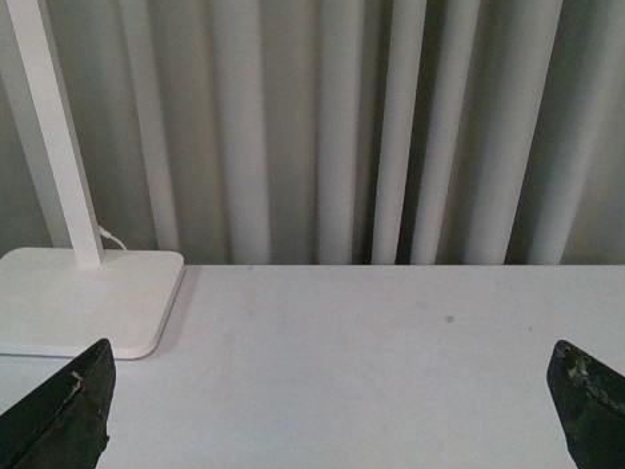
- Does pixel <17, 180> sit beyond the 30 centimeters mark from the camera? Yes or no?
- yes
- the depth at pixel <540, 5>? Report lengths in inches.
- About 18.8 inches from the camera.
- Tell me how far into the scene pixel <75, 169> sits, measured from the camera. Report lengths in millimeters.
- Close to 491 millimeters.
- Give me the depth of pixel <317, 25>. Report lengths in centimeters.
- Maybe 51.2 centimeters.
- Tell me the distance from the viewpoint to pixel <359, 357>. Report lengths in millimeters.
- Roughly 469 millimeters from the viewpoint.
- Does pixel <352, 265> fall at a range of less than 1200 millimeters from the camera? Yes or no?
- yes
